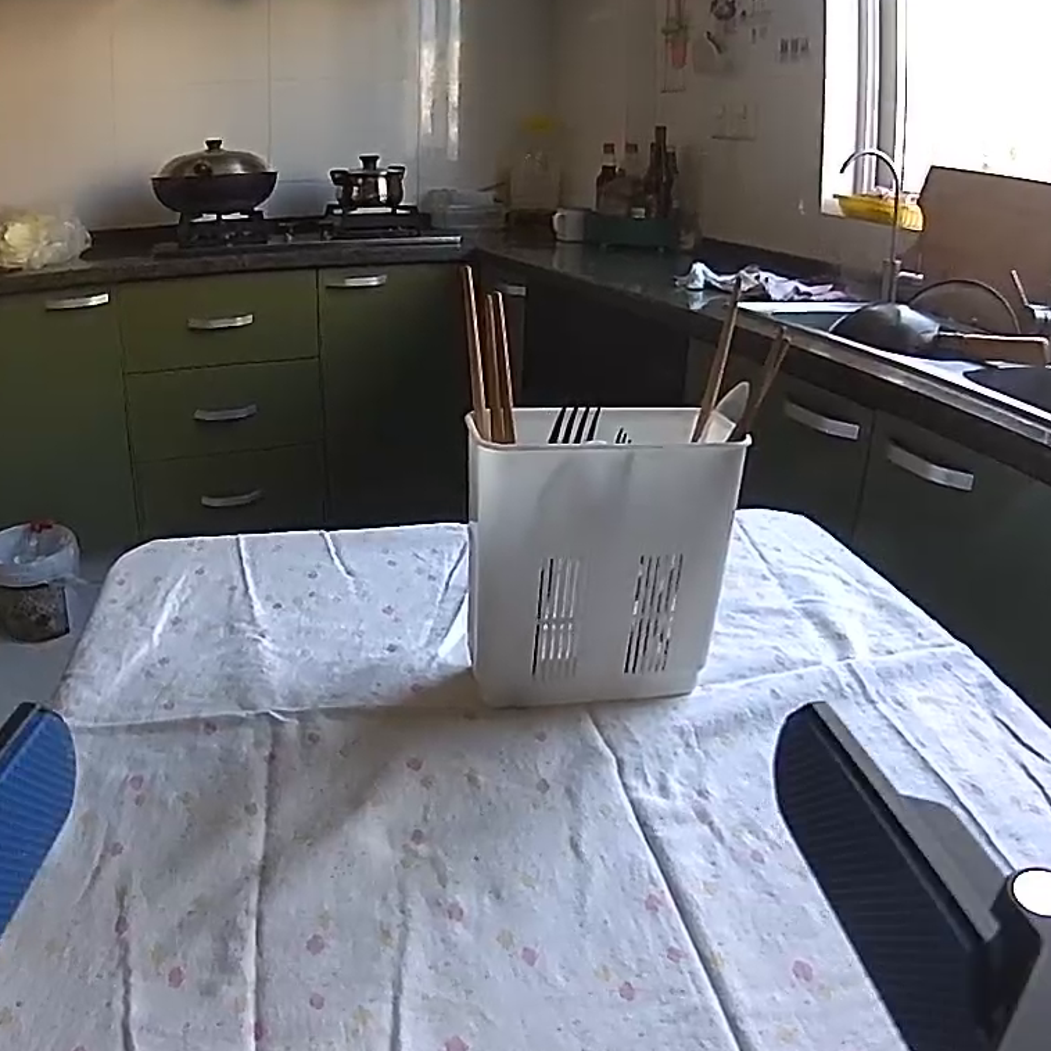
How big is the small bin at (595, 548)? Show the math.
Real size: about 16.5 cm
Edges: (607, 411), (609, 700)
Size in pixels = sqrt((609 - 607)^2 + (700 - 411)^2) = 289 px
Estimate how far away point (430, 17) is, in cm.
235.0
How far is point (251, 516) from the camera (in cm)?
214.5
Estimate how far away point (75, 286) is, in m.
1.795
